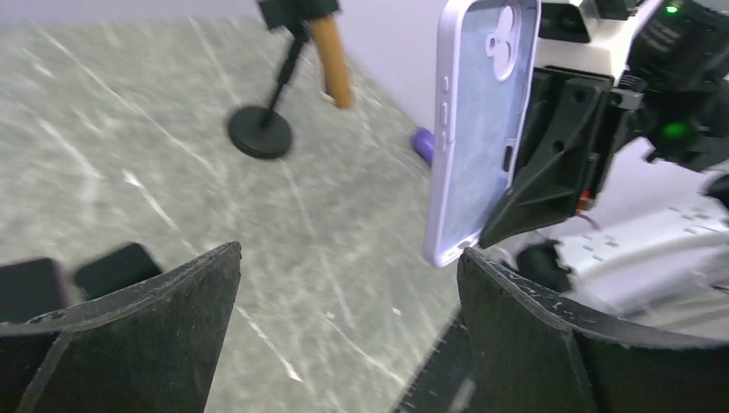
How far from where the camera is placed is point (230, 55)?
677mm

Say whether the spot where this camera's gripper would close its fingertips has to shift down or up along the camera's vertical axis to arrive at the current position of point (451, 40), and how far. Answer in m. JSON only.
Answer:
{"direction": "up", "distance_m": 0.090}

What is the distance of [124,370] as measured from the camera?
0.077 metres

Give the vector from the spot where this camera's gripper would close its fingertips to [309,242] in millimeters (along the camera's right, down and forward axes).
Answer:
(-70, 30, 378)

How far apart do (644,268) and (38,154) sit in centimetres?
102.0

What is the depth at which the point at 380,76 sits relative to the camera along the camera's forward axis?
918 millimetres

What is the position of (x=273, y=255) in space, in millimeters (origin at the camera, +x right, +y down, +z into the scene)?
(-118, 62, 487)

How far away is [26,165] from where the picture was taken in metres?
0.399

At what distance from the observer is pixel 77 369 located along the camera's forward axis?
0.211ft

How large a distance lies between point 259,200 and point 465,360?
14.85 inches

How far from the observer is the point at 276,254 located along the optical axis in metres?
0.489

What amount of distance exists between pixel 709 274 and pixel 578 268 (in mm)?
379

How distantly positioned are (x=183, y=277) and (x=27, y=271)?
35.1 centimetres

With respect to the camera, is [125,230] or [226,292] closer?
[226,292]

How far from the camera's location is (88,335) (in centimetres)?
6.7

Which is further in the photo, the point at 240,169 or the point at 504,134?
the point at 240,169

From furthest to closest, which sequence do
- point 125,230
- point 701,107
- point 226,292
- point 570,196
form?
1. point 125,230
2. point 701,107
3. point 570,196
4. point 226,292

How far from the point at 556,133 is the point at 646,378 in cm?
21.8

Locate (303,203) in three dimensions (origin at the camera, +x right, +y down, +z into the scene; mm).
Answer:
(-92, -8, 563)

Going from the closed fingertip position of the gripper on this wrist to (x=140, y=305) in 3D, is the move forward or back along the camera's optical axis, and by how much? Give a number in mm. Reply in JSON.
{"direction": "back", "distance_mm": 65}

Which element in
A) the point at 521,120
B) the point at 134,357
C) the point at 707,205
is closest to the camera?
the point at 134,357

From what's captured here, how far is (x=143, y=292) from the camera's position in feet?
0.302

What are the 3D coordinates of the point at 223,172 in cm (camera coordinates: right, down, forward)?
(-19.8, -5.1, 52.2)

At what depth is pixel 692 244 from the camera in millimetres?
474

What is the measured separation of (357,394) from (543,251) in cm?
33.7

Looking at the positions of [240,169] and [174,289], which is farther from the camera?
[240,169]

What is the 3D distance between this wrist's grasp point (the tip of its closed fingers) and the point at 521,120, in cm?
14.3
